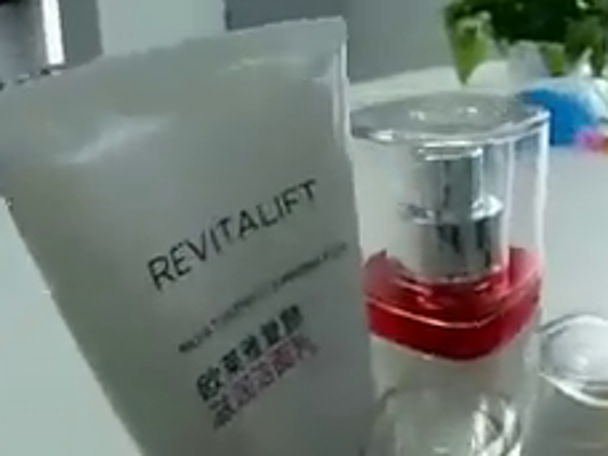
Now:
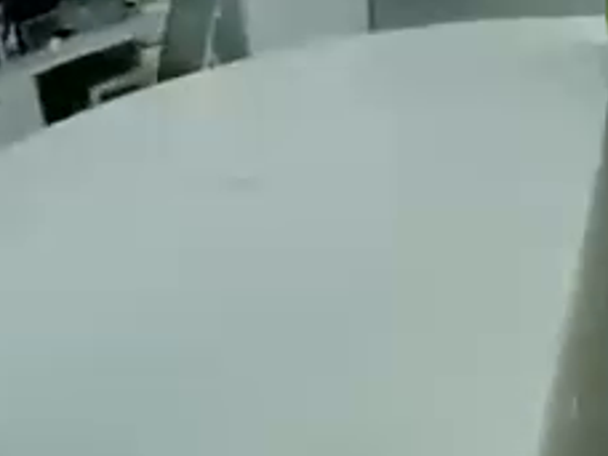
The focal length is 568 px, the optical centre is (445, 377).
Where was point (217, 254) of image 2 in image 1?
[17, 379]
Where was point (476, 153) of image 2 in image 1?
hidden
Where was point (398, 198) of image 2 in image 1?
hidden
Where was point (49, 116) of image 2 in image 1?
out of view
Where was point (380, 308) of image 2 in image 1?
hidden
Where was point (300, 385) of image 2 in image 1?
out of view
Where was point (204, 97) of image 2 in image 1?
hidden
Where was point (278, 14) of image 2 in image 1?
hidden
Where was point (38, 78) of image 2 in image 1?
out of view
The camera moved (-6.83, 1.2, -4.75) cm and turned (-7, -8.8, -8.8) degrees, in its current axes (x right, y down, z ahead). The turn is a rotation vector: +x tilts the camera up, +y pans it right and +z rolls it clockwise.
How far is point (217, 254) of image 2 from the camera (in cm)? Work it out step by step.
In image 1: (17, 379)
Lens distortion: too large to triangulate
Depth by eye ≈ 39.2 cm
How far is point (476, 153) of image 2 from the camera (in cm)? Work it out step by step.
In image 1: hidden, so can't triangulate
Depth by eye ≈ 52.5 cm
